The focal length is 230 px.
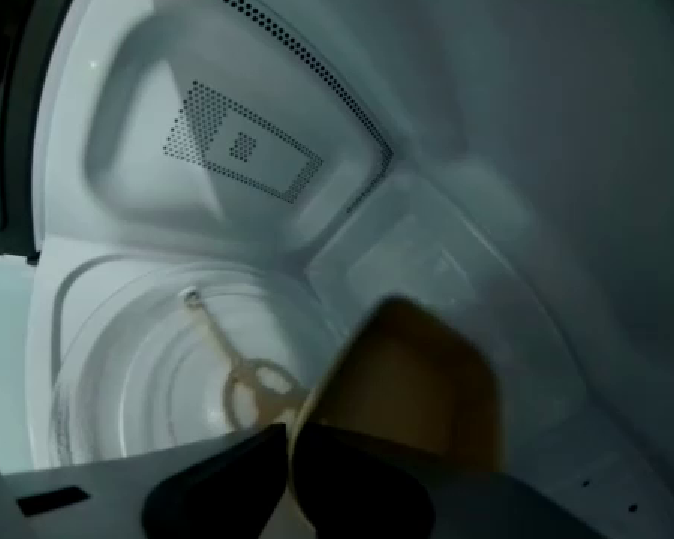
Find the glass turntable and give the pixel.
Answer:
(119, 370)

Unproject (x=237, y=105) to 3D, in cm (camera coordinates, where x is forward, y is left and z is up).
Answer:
(13.6, 6.4, 11.8)

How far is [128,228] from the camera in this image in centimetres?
12.3

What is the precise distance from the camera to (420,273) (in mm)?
232

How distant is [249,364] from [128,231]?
0.435ft

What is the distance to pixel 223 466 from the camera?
1.95 inches

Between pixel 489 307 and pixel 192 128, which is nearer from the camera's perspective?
pixel 192 128

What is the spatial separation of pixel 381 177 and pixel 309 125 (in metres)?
0.097

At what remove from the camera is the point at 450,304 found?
0.210 metres

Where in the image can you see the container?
(418, 385)

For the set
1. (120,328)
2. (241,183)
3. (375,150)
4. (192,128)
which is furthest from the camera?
(375,150)

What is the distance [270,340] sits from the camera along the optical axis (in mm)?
165

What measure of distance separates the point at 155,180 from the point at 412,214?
0.763ft

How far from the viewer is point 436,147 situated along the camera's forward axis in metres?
0.165

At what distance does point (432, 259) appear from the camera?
0.227m

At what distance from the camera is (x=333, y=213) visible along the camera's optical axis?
25.6 centimetres

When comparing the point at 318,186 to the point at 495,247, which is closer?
the point at 495,247

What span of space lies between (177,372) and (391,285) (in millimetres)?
213

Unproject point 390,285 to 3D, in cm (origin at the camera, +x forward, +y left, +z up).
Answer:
(24.7, -5.8, -1.6)
